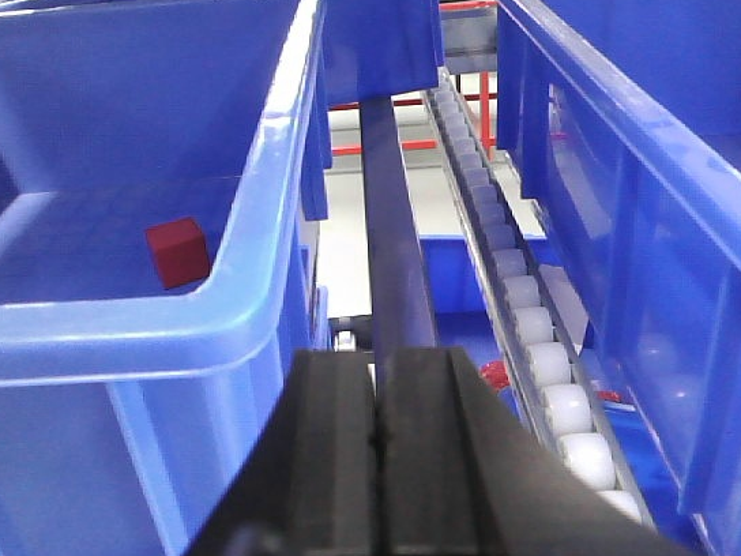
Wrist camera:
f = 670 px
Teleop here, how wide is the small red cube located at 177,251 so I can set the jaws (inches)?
About 1.5 inches
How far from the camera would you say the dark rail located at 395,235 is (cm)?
About 49.6 centimeters
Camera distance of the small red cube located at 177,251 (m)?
About 0.486 meters
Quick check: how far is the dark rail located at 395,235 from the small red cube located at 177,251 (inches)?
About 6.2 inches
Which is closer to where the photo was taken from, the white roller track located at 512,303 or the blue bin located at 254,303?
The blue bin
